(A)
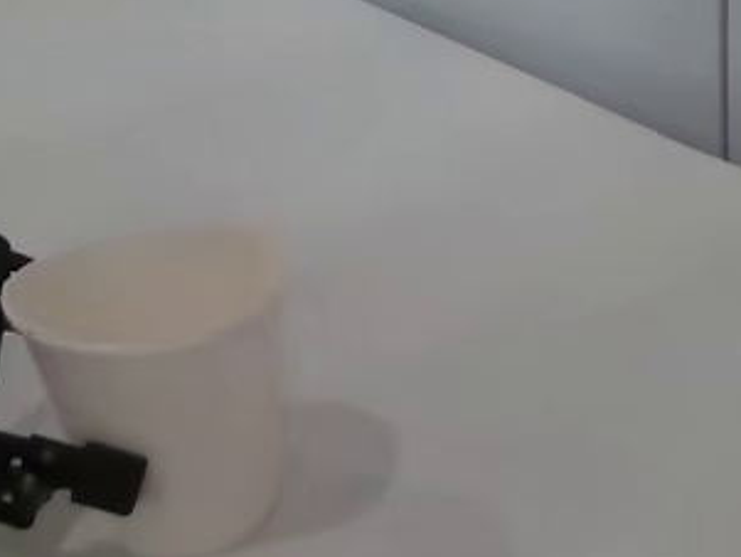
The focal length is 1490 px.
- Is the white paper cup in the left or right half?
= left
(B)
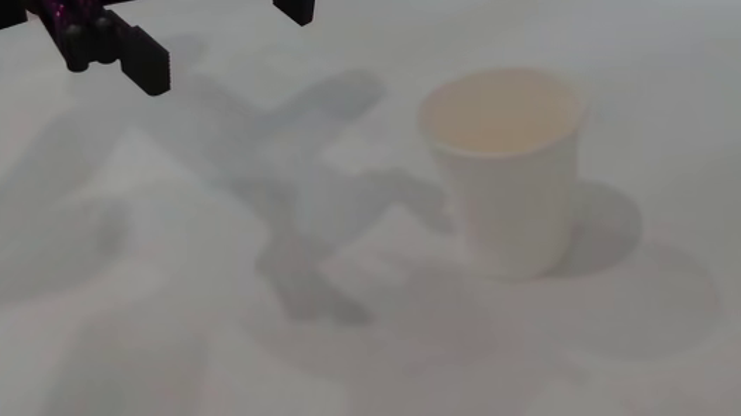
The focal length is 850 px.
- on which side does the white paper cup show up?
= right
